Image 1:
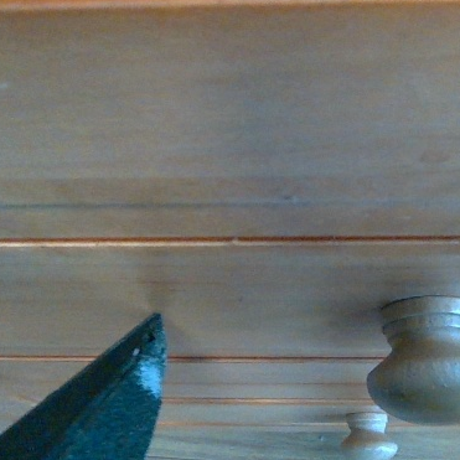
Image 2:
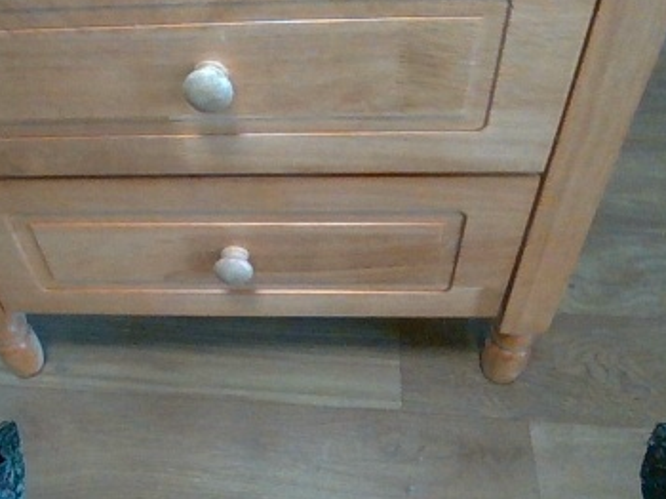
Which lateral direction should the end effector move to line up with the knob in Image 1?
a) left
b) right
b
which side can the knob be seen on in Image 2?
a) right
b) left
b
